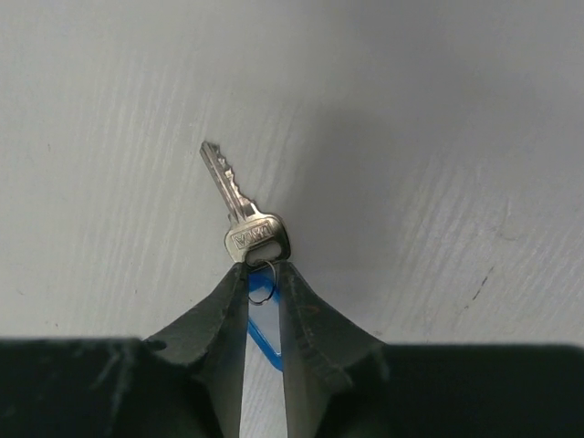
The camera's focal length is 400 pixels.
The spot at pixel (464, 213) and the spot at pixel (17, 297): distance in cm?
20.4 cm
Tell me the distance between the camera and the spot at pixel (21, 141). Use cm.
16.1 cm
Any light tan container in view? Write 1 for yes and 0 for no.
0
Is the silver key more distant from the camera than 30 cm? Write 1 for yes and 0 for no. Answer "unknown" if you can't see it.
0
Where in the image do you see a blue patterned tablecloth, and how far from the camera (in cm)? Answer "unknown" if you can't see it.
unknown
